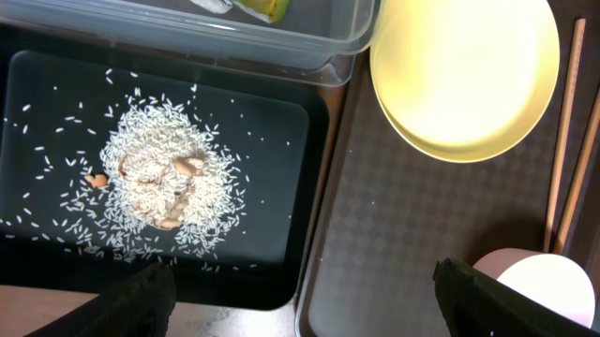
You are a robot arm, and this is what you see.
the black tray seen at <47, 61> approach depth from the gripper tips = 187 millimetres
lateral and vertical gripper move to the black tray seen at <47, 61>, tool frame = Left: 207 millimetres, then up: 43 millimetres
